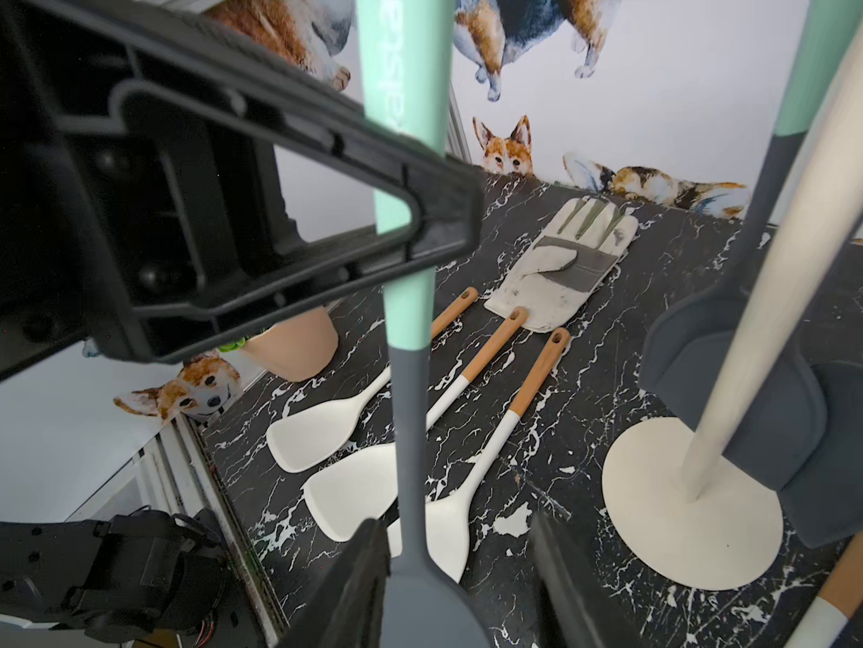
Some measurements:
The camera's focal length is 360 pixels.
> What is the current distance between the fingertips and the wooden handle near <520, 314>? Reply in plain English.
The gap is 41.5 centimetres.
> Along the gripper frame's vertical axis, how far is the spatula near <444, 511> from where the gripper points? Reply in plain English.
The up/down move of the end effector in its own frame that lines it up with the spatula near <444, 511> is 23.9 centimetres down.
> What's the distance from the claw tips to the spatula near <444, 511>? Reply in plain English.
The spatula near <444, 511> is 30.9 centimetres away.
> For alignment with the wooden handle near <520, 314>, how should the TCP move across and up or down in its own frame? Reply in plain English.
The gripper should go 7.9 centimetres to the right and 11.8 centimetres down.
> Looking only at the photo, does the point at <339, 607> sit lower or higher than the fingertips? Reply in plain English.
The point at <339, 607> is lower in the photo.
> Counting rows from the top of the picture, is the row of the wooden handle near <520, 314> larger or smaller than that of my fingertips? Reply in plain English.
The row number is smaller for the wooden handle near <520, 314>.
